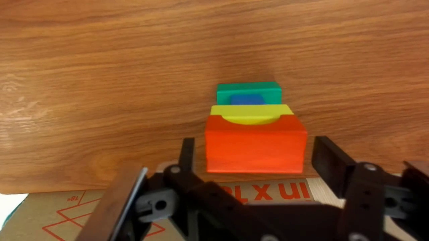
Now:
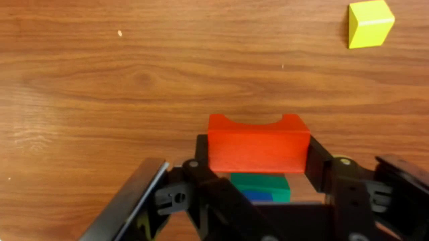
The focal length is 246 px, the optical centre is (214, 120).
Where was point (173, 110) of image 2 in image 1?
[147, 24]
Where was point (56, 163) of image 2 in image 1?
[35, 104]
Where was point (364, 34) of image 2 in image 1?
out of view
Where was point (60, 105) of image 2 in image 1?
[24, 37]
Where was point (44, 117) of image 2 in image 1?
[10, 54]
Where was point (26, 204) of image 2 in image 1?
[15, 153]
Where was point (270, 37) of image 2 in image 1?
out of view
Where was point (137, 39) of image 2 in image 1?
out of view
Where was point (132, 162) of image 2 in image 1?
[114, 91]
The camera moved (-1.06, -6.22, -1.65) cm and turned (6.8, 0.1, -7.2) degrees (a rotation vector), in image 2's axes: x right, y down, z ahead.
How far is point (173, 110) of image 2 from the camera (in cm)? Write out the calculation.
Same point in image 1: (147, 24)
Lens distortion: small
With the camera's turn undone = (147, 24) rotated by (-6.8, -0.1, 7.2) degrees = (159, 49)
Disparity in y = 49 - 110 = -61 px
Pixels from centre = 49 - 120 = -71 px
Depth = (focal length * move down - pixels from centre * move ahead) / disparity = (246 * (-6.22) - (-71) * (-1.65)) / (-61) = (-1530.12 - 117.15) / (-61) = -1647.27 / (-61) = 27.0 cm
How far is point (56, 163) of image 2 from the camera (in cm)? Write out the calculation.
Same point in image 1: (35, 104)
Lens distortion: small
With the camera's turn undone = (35, 104) rotated by (-6.8, -0.1, 7.2) degrees = (37, 111)
Disparity in y = 111 - 163 = -52 px
Pixels from centre = 111 - 120 = -9 px
Depth = (focal length * move down - pixels from centre * move ahead) / disparity = (246 * (-6.22) - (-9) * (-1.65)) / (-52) = (-1530.12 - 14.85) / (-52) = -1544.97 / (-52) = 29.7 cm
